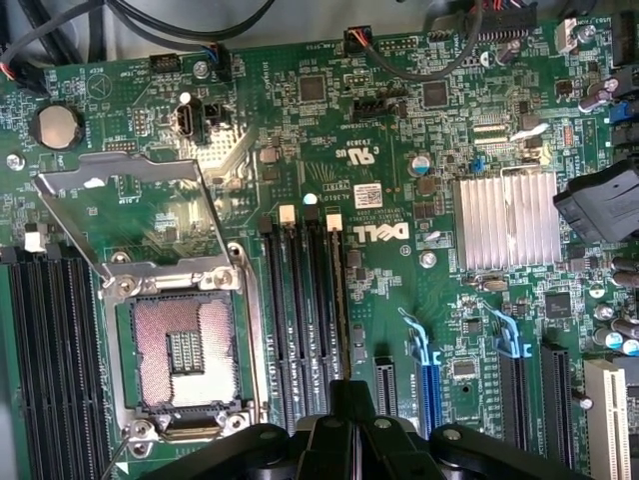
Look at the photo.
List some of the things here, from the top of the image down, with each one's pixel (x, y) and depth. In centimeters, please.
- black cable: [120, 15]; 13.2 cm
- black plastic connector: [497, 25]; 18.2 cm
- black cable: [472, 40]; 15.2 cm
- black cable: [97, 43]; 20.6 cm
- black cable: [56, 44]; 19.8 cm
- black plastic connector: [351, 46]; 17.9 cm
- black plastic connector: [165, 63]; 18.7 cm
- black plastic connector: [603, 205]; 12.3 cm
- silver heatsink: [503, 222]; 17.9 cm
- black memory slot: [293, 240]; 18.9 cm
- black memory slot: [272, 241]; 19.0 cm
- green motherboard: [195, 246]; 19.4 cm
- black memory slot: [318, 257]; 18.9 cm
- black memory slot: [336, 264]; 18.8 cm
- black memory slot: [554, 358]; 18.3 cm
- white PCI slot: [605, 384]; 17.7 cm
- black memory slot: [62, 398]; 19.6 cm
- black memory slot: [515, 405]; 18.8 cm

